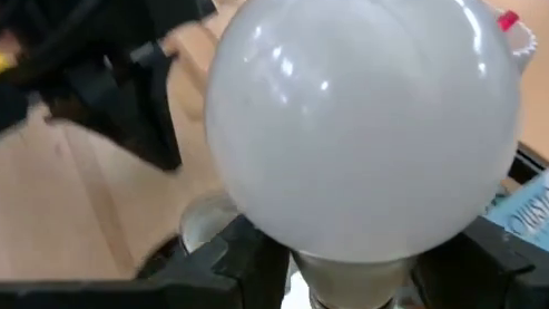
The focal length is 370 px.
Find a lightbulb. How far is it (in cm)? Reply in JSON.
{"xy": [363, 104], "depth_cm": 5.6}
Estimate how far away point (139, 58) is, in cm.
21.4
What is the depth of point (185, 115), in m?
0.318
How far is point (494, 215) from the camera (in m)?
0.237
